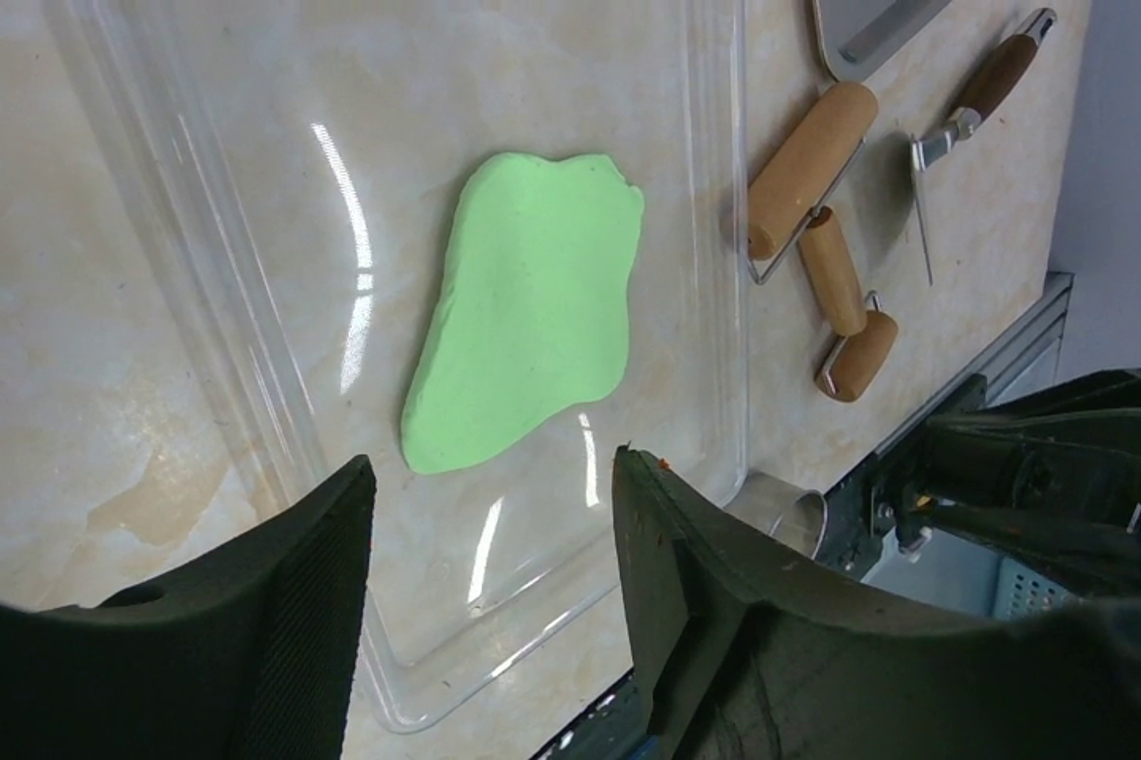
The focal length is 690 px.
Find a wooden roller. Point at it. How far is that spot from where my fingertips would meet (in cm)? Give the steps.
Where the fingertips would meet: pixel (504, 469), depth ≈ 14.9 cm
Wooden roller: pixel (788, 189), depth ≈ 33.8 cm
Ahead = object depth - fingertip depth = 33.8 - 14.9 = 18.9 cm
Right of the fingertips ≈ 14.1 cm
Down from the fingertips ≈ -11.4 cm
Total distance = sqrt(ahead^2 + right^2 + down^2) = sqrt(18.9^2 + 14.1^2 + (-11.4)^2) = 26.2 cm
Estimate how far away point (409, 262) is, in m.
0.250
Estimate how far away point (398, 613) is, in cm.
29.1
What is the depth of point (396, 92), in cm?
23.0
